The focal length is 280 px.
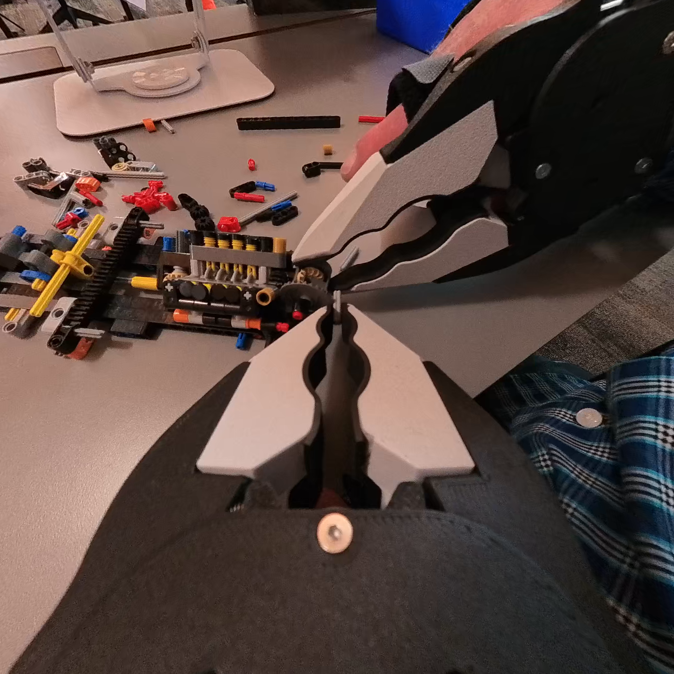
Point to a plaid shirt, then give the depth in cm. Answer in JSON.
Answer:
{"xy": [601, 456], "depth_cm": 12.1}

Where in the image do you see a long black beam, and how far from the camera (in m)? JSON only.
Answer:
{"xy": [288, 123], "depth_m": 0.281}

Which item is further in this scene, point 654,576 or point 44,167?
point 44,167

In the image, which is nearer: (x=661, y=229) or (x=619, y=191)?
(x=619, y=191)

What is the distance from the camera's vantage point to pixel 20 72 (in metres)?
0.355

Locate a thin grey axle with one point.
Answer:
[338,301]

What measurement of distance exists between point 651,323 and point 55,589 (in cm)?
158.7

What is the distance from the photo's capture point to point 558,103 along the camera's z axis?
0.099 meters

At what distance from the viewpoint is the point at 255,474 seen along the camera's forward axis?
6.2cm

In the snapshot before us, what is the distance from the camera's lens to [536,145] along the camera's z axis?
0.108 meters

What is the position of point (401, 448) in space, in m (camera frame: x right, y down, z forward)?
(0.015, 0.026, 0.067)

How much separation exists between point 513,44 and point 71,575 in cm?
24.5

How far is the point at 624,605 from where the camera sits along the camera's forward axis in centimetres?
8.6

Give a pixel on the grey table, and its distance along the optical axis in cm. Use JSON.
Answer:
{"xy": [109, 419], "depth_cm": 14.0}

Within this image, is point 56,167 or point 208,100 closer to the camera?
point 56,167

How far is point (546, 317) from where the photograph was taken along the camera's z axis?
17.2cm

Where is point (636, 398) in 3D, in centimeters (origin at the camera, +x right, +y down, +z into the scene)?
(11.7, 2.4, 11.0)

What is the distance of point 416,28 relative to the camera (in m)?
0.384

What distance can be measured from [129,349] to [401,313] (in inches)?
6.27

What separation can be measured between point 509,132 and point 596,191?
0.049 metres

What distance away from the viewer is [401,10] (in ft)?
1.271
